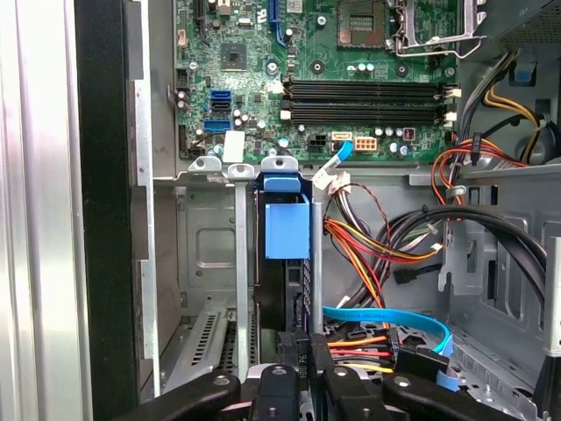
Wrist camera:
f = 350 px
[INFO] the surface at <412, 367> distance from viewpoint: 11.8 cm
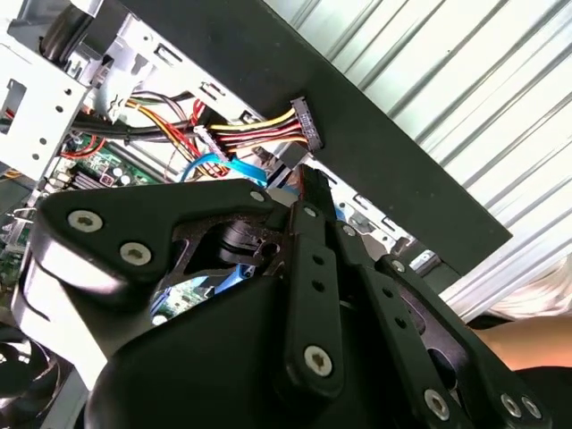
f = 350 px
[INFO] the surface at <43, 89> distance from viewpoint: 15.9 cm
